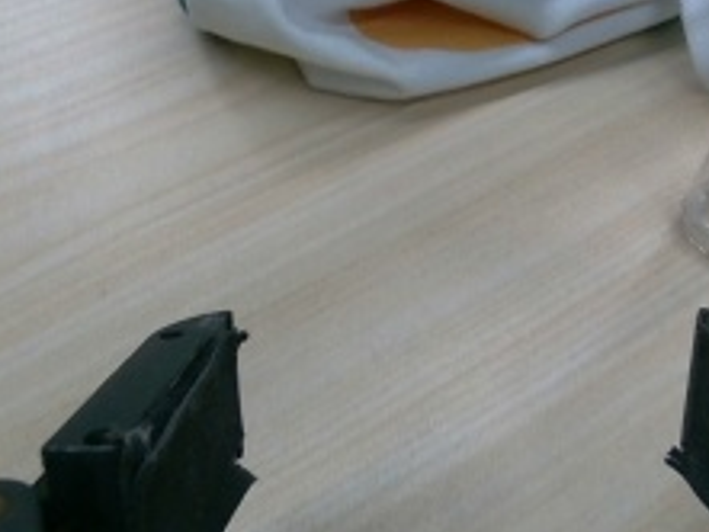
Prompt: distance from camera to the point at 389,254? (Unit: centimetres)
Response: 16.3 cm

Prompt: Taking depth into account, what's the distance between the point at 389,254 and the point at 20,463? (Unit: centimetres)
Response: 8.7 cm

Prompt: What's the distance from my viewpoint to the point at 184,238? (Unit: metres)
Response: 0.168 m

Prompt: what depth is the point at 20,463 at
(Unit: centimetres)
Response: 13.8 cm

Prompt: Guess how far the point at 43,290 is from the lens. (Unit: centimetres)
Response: 16.1 cm

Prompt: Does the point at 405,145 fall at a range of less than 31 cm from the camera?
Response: yep

